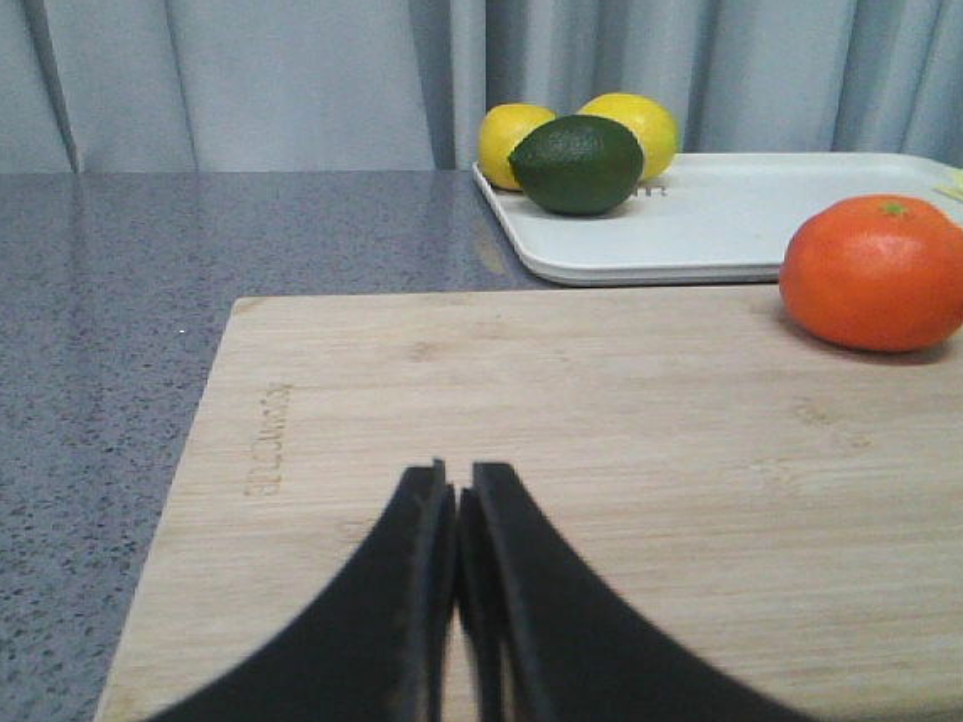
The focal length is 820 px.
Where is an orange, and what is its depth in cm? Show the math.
Position in the image: (881, 277)
Endpoints: (879, 194), (879, 350)
Size in the image = 350 - 194 = 156 px
Real size ~ 6.4 cm
Distance = focal length * real size / size in the image = 820 * 6.4 / 156 = 33.6 cm
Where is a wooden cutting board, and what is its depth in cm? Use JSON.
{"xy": [771, 488], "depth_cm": 24.8}
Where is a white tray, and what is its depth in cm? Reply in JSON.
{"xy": [719, 218], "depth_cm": 55.0}
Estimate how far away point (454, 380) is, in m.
0.31
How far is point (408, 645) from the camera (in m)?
0.07
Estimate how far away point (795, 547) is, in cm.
22.3
